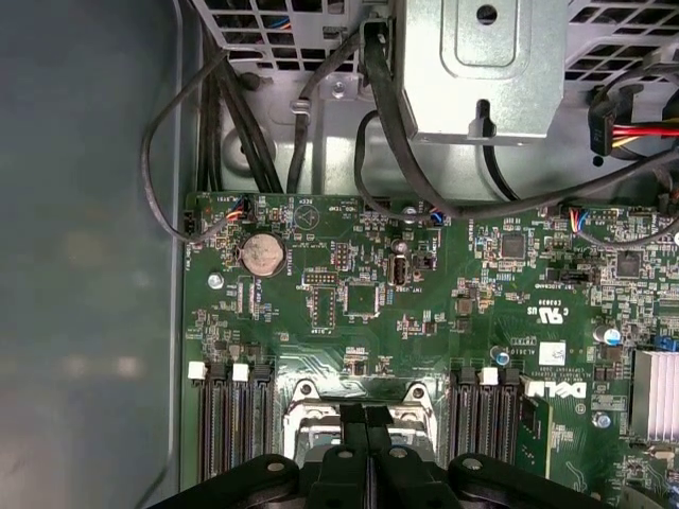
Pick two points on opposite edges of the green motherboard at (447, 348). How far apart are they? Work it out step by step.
Real size ~ 22.6 cm
Opposite edges: (183, 339), (634, 355)
Size in pixels = sqrt((634 - 183)**2 + (355 - 339)**2) = 451 px
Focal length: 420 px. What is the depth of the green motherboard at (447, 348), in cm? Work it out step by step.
Distance from the camera = focal length * real size / size in pixels = 420 * 22.6 / 451 = 21.0 cm
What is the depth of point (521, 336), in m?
0.208
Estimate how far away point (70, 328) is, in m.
0.126
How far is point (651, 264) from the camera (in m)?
0.207
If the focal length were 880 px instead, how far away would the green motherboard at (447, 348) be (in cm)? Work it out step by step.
Distance from the camera = focal length * real size / size in pixels = 880 * 22.6 / 451 = 44.1 cm
